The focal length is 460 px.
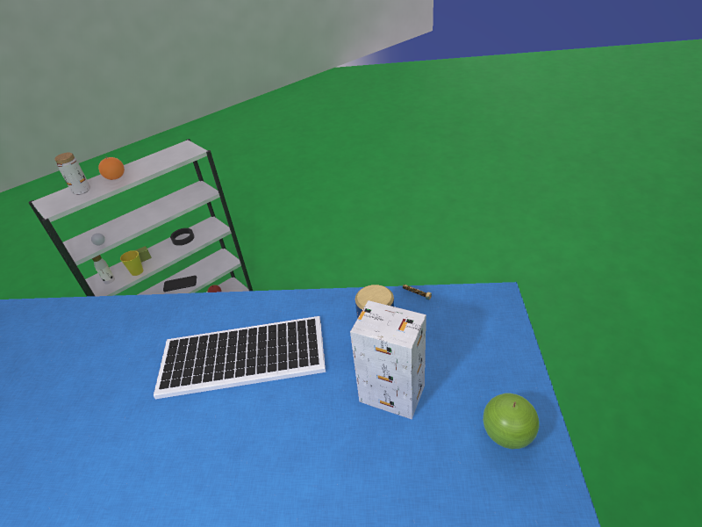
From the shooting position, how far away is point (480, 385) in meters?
0.774

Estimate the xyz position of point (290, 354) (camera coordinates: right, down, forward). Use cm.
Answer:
(-11.1, 16.5, 83.9)

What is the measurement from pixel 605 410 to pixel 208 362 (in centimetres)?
142.8

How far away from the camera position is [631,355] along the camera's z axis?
1.783m

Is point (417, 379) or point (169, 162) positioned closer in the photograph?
point (417, 379)

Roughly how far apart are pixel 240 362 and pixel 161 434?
6.69 inches

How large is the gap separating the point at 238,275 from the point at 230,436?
66.19 inches

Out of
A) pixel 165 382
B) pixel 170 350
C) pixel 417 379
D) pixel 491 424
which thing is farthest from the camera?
pixel 170 350

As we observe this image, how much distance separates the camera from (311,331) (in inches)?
34.52

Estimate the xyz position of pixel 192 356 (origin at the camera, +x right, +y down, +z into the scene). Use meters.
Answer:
(-0.294, 0.172, 0.856)

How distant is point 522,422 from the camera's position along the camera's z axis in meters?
0.644

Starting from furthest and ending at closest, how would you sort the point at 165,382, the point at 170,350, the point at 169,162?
the point at 169,162
the point at 170,350
the point at 165,382

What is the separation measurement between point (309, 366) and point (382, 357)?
0.199 metres

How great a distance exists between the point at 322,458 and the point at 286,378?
0.165 m

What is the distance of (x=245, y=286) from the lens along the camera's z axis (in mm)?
2267

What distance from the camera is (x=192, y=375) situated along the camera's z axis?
2.706ft

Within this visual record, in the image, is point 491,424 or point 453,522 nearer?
point 453,522

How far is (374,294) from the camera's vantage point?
0.788 meters

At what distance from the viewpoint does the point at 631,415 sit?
159.2 centimetres

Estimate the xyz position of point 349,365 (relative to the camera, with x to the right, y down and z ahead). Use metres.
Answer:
(-0.002, 0.183, 0.828)

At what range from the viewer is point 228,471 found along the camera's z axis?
2.285 ft

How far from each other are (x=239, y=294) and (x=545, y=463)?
659mm

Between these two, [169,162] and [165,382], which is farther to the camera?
[169,162]
